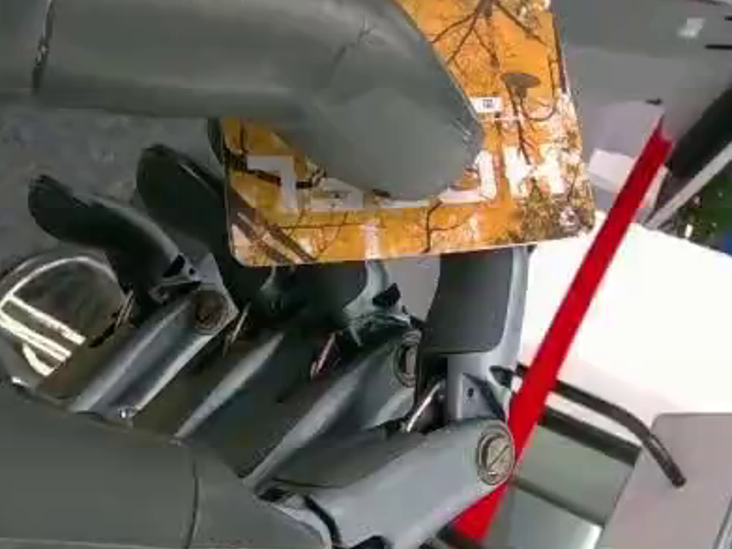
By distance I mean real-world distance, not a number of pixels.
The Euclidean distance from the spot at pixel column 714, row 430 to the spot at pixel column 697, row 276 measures 2.34 m.
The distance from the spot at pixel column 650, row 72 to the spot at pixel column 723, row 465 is 0.66 m.
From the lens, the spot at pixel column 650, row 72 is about 1.27 m away.
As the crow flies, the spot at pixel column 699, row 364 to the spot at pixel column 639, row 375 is 0.26 m.
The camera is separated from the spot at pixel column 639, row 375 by 3.18 m.
